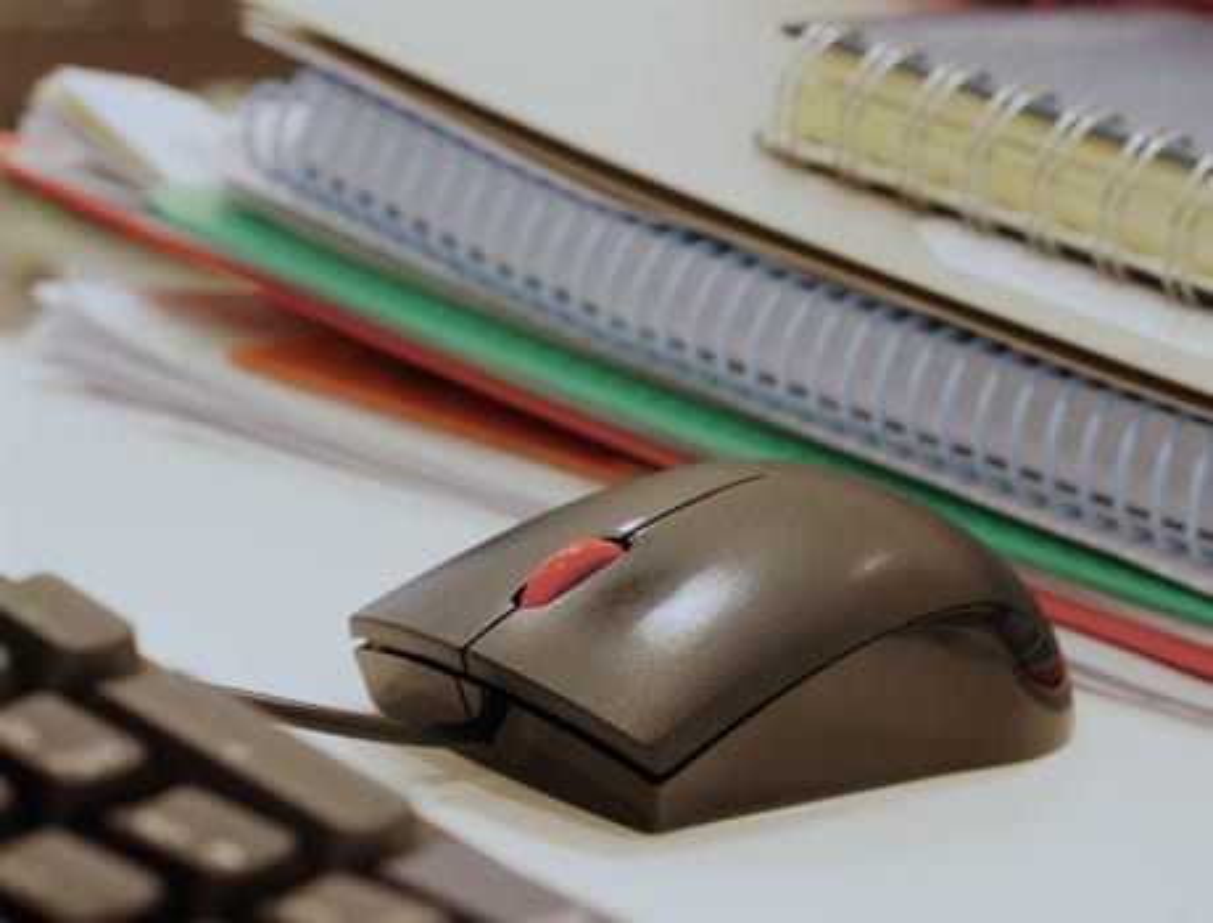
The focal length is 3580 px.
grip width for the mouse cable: 0.3 cm
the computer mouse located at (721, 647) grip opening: 5.0 cm
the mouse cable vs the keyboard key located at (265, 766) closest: The keyboard key
